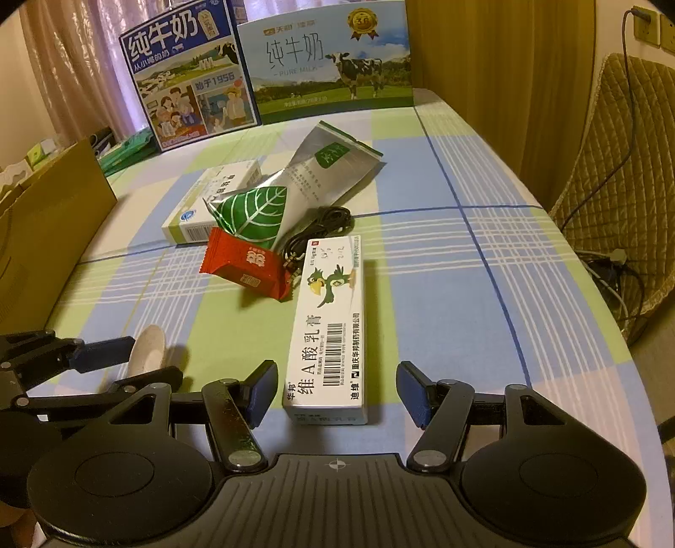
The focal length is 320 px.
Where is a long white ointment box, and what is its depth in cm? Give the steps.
Location: (333, 321)
Opposite edges: (292, 332), (364, 329)
Size in pixels = √((364 - 292)² + (332 - 329)²) = 72 px
Physical size ≈ 3.9 cm
Distance from the camera = focal length × physical size / size in pixels = 320 × 3.9 / 72 = 17.3 cm
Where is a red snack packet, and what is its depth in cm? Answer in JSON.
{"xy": [247, 266], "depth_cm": 21.1}
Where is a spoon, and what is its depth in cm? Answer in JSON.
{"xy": [148, 350], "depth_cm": 18.8}
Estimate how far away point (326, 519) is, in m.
0.040
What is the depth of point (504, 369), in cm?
16.2
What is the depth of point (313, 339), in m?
0.166
